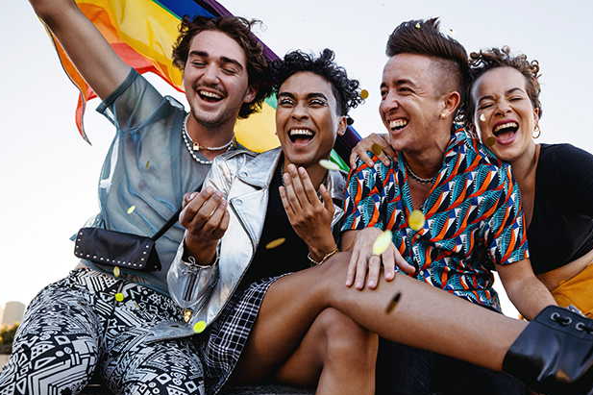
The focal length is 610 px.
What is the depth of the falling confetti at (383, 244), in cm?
82.7
